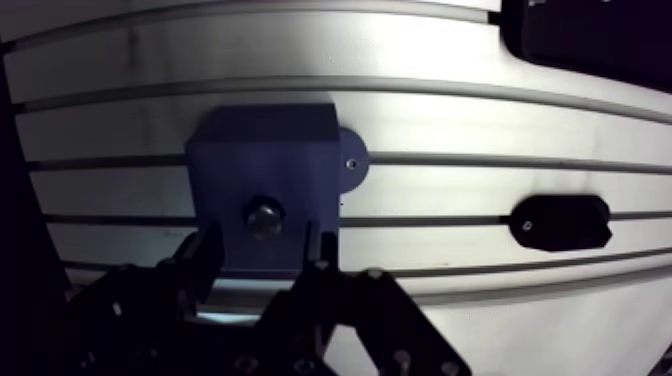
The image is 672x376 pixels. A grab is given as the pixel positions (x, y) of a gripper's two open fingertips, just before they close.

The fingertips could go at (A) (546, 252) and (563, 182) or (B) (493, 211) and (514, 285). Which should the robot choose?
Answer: A

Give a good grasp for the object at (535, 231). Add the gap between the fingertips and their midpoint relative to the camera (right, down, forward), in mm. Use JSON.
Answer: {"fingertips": [[562, 175], [574, 253]], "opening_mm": 88, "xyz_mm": [196, 16, 272]}

